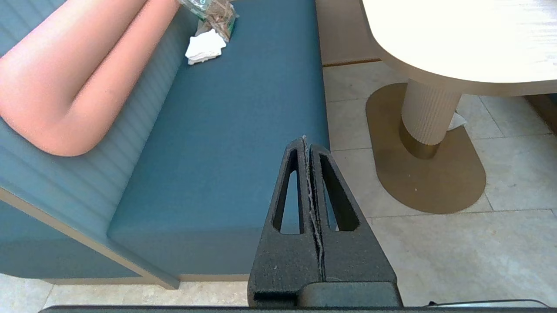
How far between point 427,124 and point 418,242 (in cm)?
41.1

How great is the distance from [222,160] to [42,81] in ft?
1.317

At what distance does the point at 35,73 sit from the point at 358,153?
104.4 cm

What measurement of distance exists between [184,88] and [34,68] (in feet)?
1.564

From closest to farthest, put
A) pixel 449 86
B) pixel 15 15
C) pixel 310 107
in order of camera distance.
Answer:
pixel 449 86 → pixel 15 15 → pixel 310 107

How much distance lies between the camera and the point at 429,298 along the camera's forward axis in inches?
32.51

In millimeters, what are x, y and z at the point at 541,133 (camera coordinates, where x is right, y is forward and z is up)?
(1026, 1094, 107)

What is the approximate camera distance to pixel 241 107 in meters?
0.867

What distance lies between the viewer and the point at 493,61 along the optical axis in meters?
0.367

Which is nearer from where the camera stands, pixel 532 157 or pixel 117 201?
pixel 117 201

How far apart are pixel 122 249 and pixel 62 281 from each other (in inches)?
20.19

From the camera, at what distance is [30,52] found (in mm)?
543

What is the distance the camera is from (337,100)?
1.419 metres

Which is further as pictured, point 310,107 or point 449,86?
point 310,107

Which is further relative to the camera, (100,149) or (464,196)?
(464,196)

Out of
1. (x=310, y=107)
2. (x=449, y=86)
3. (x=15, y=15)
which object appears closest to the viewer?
(x=449, y=86)

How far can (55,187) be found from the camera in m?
0.609

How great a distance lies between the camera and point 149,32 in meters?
0.841

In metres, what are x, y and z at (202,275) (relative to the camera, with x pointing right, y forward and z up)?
(-0.249, 0.920, -0.374)

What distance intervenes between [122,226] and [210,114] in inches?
15.49

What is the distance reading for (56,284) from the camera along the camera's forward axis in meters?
1.065

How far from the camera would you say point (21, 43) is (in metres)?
0.546

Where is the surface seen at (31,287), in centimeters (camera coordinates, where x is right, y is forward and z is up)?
(-94.3, 107.7, -48.4)
